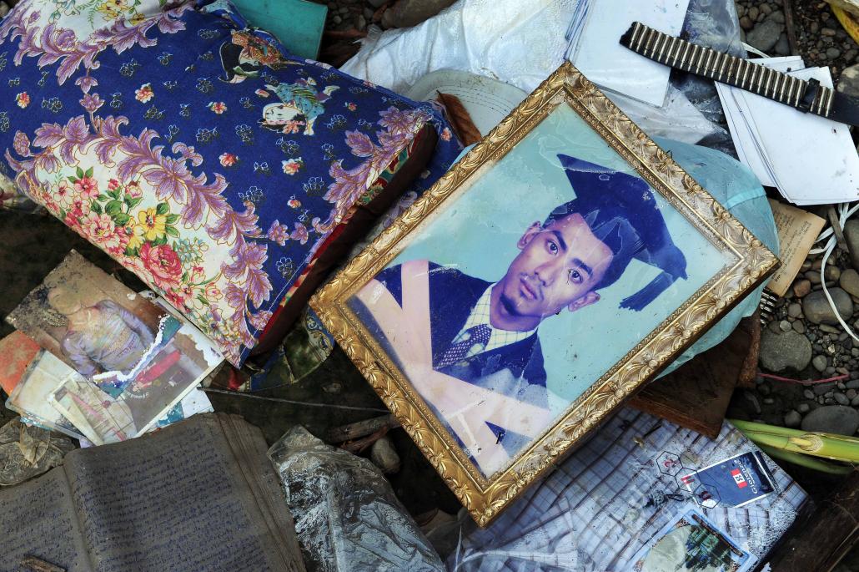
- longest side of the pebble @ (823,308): 6.2 cm.
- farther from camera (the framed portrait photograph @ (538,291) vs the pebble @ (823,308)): The pebble.
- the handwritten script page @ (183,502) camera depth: 101.0 cm.
